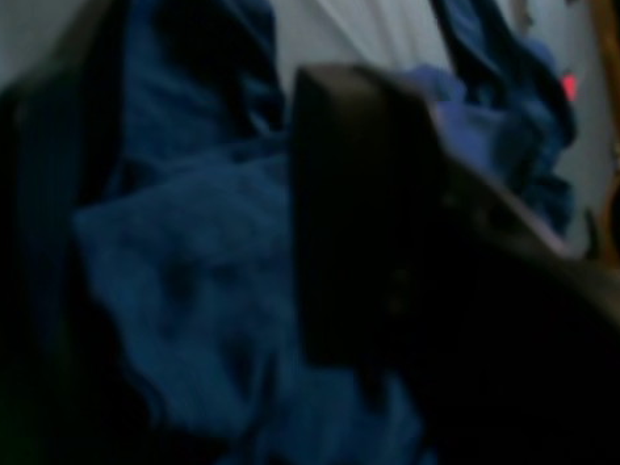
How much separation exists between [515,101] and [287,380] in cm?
41.4

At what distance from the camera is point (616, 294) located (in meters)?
0.076

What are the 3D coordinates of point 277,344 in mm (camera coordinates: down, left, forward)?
(36, 12, 235)

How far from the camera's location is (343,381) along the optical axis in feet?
0.942

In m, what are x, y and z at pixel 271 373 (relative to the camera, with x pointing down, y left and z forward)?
(0.044, 0.013, 0.231)

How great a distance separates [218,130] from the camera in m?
0.250

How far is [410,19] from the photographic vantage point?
1.508 ft

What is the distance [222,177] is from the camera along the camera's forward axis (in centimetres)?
22.2

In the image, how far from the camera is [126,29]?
207 millimetres

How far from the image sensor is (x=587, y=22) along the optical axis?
1.102m

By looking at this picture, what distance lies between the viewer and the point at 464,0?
0.538 meters

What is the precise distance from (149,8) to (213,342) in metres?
0.107

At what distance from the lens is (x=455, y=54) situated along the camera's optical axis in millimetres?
525

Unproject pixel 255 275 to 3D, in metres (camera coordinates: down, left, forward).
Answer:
(0.013, 0.018, 0.228)

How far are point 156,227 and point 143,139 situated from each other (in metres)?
0.037
